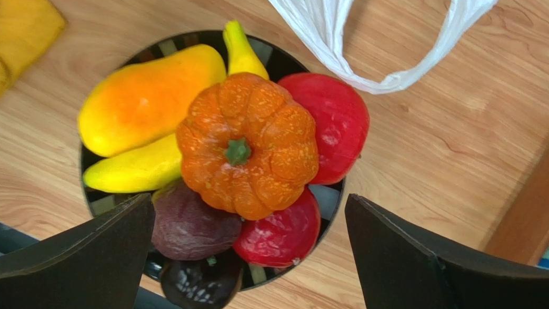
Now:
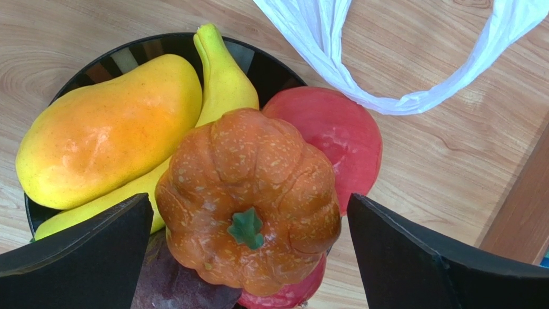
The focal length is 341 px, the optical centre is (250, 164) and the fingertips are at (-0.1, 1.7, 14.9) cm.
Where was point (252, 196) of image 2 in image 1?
[244, 127]
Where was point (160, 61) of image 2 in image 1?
[195, 48]
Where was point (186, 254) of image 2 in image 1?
[192, 174]
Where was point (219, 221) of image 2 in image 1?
[218, 147]
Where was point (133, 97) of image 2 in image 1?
[171, 72]
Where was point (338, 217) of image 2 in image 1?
[314, 158]
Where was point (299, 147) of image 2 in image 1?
[283, 96]
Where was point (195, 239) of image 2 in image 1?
[199, 161]
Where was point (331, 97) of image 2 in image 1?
[330, 80]
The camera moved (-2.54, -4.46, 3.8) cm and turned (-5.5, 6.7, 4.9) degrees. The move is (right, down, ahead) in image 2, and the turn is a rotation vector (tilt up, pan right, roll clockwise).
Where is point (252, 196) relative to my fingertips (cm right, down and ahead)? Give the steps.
In image 1: (244, 127)
Lens distortion: small
Without the rotation = (244, 127) rotated by (5.5, -6.7, -4.9) degrees = (199, 95)
Parallax in y = 95 − 196 = -101 px
Pixels from centre = 95 − 164 = -69 px
Depth = (focal length × move down − pixels from centre × move ahead) / parallax = (341 × (-4.46) − (-69) × 3.8) / (-101) = (-1520.86 − (-262.2)) / (-101) = -1258.66 / (-101) = 12.5 cm
Right of the camera = (x − centre x) × depth / focal length = (252 − 250) × 12.5 / 341 = 0.1 cm
Down from the camera = (y − centre y) × depth / focal length = (196 − 164) × 12.5 / 341 = 1.2 cm
Offset = (right, down, depth) − fingertips = (0.1, 1.2, 12.5) − (-0.1, 1.7, 14.9) = (0.2, -0.5, -2.4) cm
If I closed now, would that point be between the fingertips? no
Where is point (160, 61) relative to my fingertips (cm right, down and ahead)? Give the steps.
In image 1: (195, 48)
Lens distortion: small
Without the rotation = (195, 48) rotated by (5.5, -6.7, -4.9) degrees = (138, 13)
Parallax in y = 13 − 61 = -48 px
Pixels from centre = 13 − 164 = -151 px
Depth = (focal length × move down − pixels from centre × move ahead) / parallax = (341 × (-4.46) − (-151) × 3.8) / (-48) = (-1520.86 − (-573.8)) / (-48) = -947.06 / (-48) = 19.7 cm
Right of the camera = (x − centre x) × depth / focal length = (160 − 250) × 19.7 / 341 = -5.2 cm
Down from the camera = (y − centre y) × depth / focal length = (61 − 164) × 19.7 / 341 = -6.0 cm
Offset = (right, down, depth) − fingertips = (-5.2, -6.0, 19.7) − (-0.1, 1.7, 14.9) = (-5.1, -7.7, 4.8) cm
If I closed now, would that point be between the fingertips? no
